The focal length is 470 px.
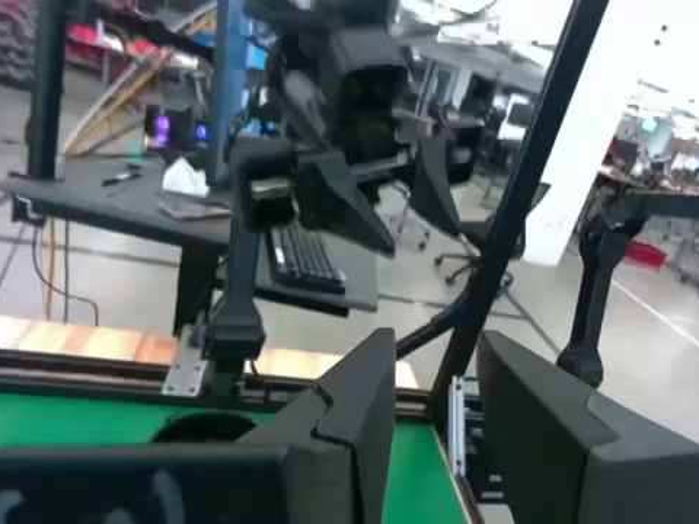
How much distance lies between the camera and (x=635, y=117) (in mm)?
3641

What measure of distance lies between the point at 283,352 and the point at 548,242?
357.0cm

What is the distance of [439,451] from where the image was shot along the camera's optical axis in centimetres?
75.7

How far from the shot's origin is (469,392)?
794 mm

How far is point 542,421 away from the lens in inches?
2.70

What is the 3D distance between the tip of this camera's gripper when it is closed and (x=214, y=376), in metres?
0.690

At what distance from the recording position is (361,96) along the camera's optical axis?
1.033 ft

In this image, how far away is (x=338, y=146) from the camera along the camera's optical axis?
1.065 ft

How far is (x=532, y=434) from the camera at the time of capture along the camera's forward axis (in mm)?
72

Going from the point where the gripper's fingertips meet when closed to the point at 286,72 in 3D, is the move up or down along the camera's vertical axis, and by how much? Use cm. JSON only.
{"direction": "up", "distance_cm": 18.0}

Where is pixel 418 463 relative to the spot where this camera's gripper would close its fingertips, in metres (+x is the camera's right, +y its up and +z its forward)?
(0.088, -0.295, 0.616)

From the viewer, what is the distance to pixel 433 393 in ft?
2.628

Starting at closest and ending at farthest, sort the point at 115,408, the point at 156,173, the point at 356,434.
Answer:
the point at 356,434
the point at 115,408
the point at 156,173

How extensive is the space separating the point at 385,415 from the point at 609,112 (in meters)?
4.080

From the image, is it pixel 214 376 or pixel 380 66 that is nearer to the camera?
pixel 380 66

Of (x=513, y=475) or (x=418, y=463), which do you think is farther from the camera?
(x=418, y=463)

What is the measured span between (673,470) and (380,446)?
4.2 centimetres

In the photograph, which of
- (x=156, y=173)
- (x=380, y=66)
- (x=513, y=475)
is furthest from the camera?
(x=156, y=173)

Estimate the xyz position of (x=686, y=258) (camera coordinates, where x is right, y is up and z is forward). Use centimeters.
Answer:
(347.2, 3.9, 450.9)

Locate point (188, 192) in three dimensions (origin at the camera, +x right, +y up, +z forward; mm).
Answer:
(-400, 174, 1229)

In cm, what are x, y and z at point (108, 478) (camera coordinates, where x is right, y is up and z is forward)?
(-1.8, -1.6, 3.6)

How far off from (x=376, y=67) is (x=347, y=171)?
0.225 ft

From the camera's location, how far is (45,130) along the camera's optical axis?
976 mm

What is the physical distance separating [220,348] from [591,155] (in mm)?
3703

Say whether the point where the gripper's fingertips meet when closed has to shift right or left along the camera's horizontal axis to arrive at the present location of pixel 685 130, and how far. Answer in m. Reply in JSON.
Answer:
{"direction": "right", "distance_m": 2.713}

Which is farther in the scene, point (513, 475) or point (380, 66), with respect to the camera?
point (380, 66)

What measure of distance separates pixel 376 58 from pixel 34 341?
0.736 meters
